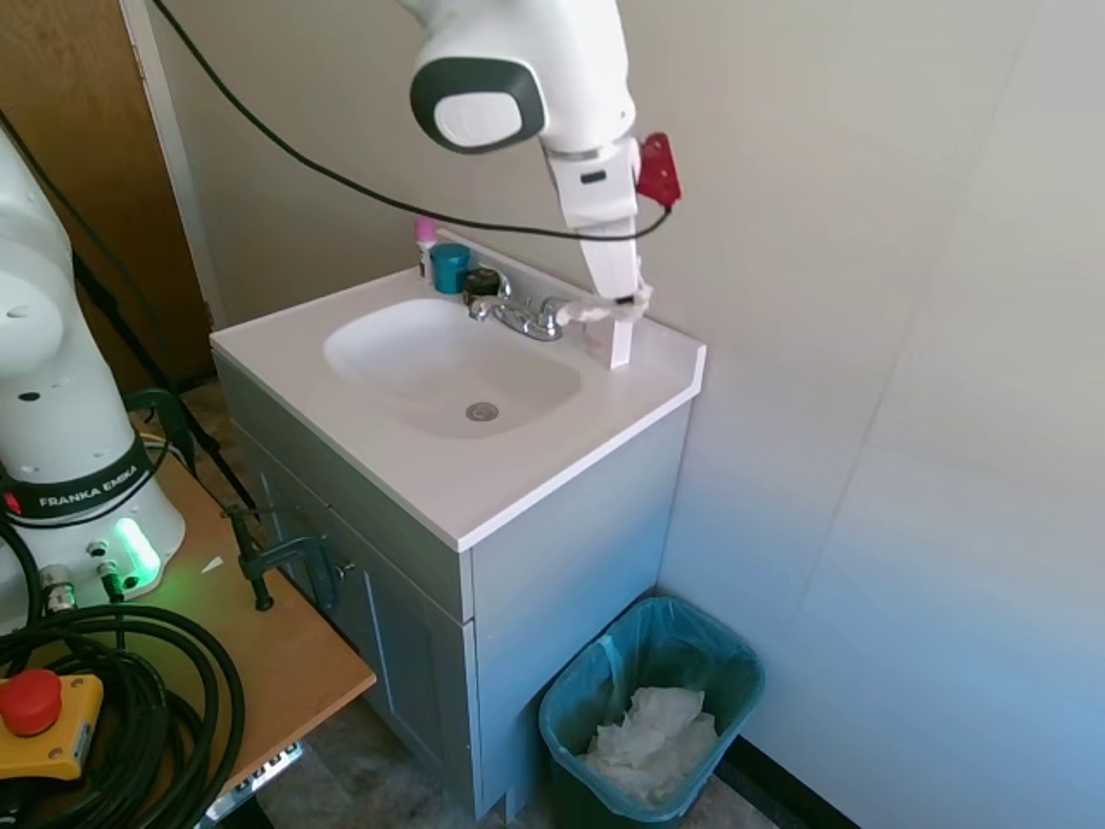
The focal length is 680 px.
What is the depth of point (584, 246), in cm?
58.8
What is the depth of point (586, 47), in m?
0.506
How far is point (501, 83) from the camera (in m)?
0.516
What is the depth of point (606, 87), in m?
0.534
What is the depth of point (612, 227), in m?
0.581
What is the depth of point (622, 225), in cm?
58.0
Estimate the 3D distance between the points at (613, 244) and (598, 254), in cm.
1.6
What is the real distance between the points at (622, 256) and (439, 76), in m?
0.204
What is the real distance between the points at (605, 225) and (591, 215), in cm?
1.9
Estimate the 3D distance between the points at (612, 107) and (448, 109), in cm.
13.2
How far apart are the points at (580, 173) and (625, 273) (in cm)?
9.4
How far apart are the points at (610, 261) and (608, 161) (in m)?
0.083
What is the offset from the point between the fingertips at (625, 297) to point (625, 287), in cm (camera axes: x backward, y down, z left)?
14.7, 1.6, 1.6
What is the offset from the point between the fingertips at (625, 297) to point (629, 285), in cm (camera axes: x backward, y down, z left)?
14.8, 1.5, 1.3
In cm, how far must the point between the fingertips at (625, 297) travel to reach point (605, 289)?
15.1
